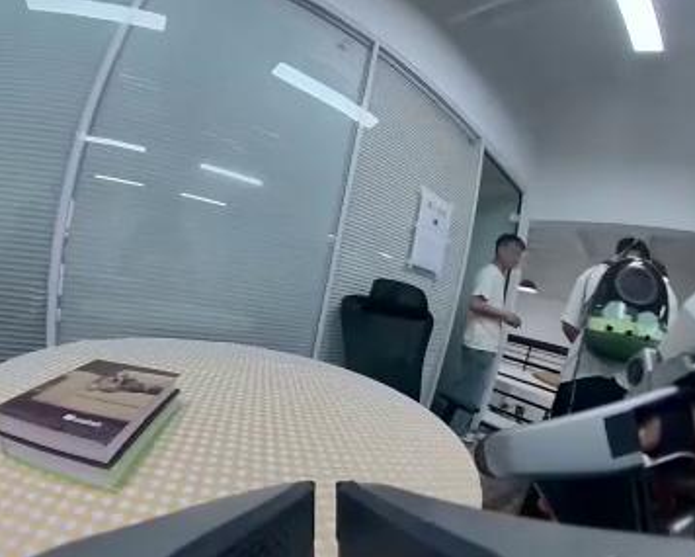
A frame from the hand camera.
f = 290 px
whether the surface at <537, 440> is farther from the viewer than the surface at <190, 333>
Return a boolean. -> false
What's the depth to the surface at <125, 104>? -> 825 mm
Point to the thinner green-edged book. -> <125, 454>
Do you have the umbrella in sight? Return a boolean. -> false
